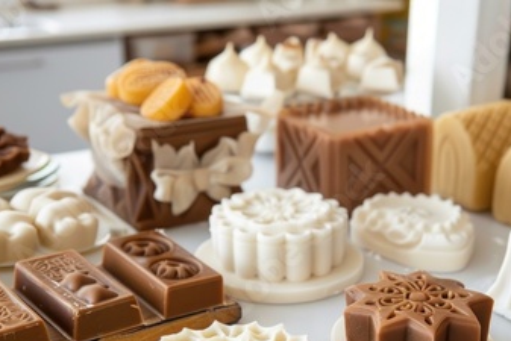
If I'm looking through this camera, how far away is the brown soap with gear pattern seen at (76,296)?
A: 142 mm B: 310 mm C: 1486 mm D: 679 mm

D

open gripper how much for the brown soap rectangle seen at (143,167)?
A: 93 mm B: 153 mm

A

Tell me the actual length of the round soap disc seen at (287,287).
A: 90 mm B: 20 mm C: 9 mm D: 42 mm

A

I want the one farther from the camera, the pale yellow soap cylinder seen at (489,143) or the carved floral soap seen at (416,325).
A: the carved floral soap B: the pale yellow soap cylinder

B

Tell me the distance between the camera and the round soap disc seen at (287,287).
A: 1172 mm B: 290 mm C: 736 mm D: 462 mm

C

